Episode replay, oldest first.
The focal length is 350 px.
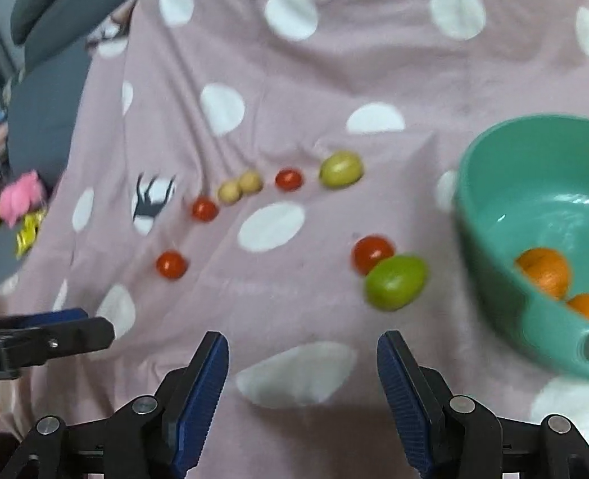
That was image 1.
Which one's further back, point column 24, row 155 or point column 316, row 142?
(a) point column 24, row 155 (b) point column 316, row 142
(a) point column 24, row 155
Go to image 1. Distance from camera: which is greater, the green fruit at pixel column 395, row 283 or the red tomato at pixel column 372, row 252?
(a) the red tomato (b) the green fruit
(a) the red tomato
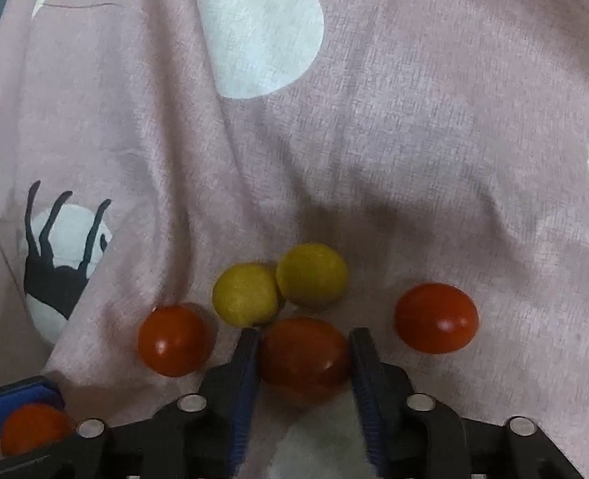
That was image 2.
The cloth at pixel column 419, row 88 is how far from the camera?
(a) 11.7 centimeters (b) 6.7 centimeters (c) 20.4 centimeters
(a) 11.7 centimeters
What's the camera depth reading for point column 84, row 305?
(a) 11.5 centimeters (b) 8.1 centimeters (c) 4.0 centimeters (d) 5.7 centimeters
(a) 11.5 centimeters
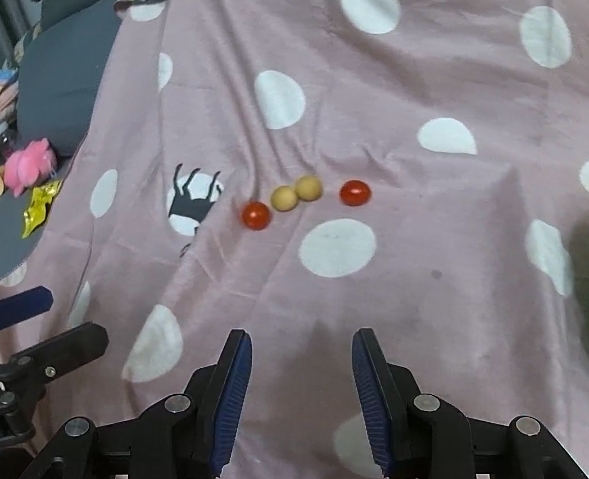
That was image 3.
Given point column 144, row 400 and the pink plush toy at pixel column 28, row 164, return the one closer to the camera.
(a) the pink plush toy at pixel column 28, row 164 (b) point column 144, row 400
(b) point column 144, row 400
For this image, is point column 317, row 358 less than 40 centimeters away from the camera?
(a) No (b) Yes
(b) Yes
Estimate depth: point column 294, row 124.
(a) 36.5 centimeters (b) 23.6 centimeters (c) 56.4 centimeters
(a) 36.5 centimeters
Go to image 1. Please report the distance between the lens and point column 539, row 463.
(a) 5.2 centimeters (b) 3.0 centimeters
(a) 5.2 centimeters
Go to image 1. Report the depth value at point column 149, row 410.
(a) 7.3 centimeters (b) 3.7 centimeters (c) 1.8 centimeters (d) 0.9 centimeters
(a) 7.3 centimeters
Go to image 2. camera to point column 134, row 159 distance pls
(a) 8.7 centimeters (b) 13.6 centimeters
(b) 13.6 centimeters
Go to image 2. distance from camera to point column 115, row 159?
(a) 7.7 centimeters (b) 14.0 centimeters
(b) 14.0 centimeters
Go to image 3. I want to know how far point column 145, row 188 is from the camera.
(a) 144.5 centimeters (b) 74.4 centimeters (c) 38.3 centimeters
(c) 38.3 centimeters
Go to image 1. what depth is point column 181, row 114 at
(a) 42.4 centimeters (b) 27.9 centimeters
(a) 42.4 centimeters
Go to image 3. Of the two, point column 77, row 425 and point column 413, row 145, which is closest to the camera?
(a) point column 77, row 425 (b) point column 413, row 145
(a) point column 77, row 425
